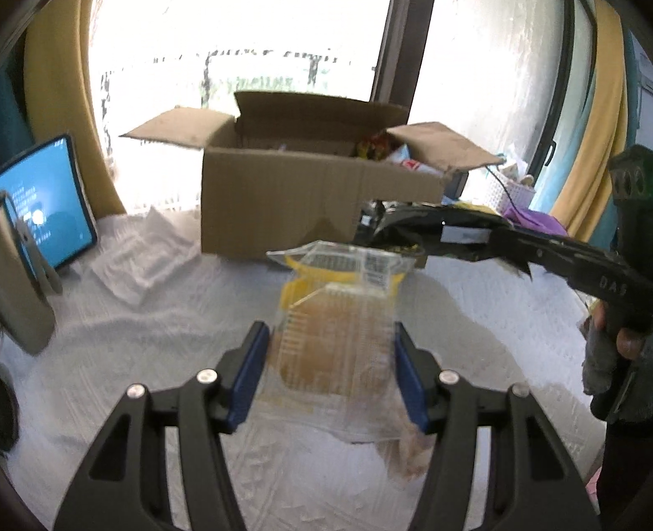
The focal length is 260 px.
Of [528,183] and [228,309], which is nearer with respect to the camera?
[228,309]

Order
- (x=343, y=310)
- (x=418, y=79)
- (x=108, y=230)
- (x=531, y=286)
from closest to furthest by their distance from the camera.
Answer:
(x=343, y=310) → (x=108, y=230) → (x=531, y=286) → (x=418, y=79)

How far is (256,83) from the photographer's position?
136.5 centimetres

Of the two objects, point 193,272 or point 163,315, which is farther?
point 193,272

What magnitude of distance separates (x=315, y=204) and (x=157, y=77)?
1774 millimetres

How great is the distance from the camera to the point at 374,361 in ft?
0.316

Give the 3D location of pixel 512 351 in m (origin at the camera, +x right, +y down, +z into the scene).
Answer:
(0.230, 0.107, 0.241)

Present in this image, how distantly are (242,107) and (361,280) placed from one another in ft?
1.197

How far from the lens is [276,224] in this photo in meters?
0.249

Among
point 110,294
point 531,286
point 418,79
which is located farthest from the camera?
point 418,79

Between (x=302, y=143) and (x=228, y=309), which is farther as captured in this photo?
(x=302, y=143)

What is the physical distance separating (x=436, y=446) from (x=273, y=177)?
234mm

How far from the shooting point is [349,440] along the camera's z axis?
0.162m

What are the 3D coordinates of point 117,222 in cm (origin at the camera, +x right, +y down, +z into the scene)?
(-31.4, -6.5, 28.6)

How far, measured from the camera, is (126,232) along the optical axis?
27.8 cm

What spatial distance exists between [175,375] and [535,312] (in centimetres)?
46.9

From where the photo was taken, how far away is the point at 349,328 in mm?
101

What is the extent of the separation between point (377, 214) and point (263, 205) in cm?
11.7

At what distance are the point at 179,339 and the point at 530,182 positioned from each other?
69.6 centimetres

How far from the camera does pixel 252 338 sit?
94mm

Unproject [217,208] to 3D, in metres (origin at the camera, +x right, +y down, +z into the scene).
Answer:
(-0.106, -0.056, 0.230)

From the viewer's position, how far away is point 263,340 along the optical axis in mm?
97

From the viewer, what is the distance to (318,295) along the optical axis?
4.00 inches
